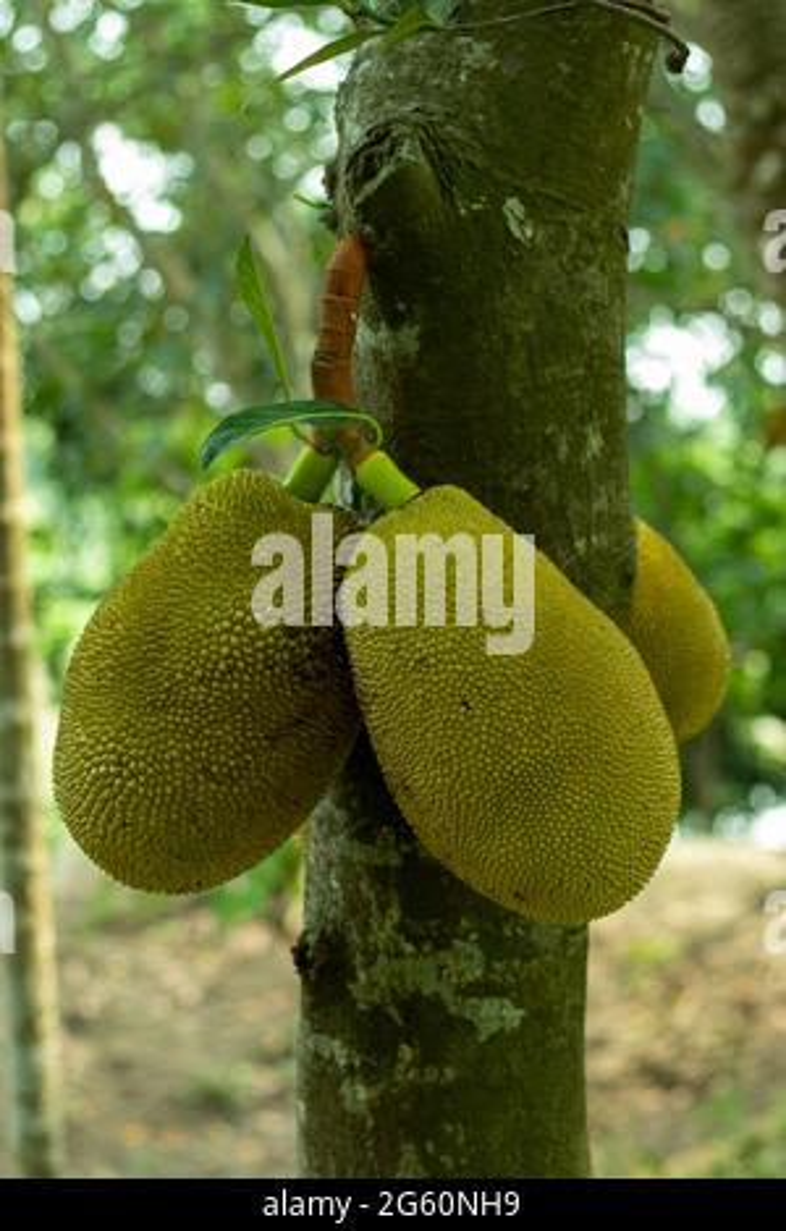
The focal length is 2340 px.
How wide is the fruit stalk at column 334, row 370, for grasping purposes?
0.03 m
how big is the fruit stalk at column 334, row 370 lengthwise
0.20 m
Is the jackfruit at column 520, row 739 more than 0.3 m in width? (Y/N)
N
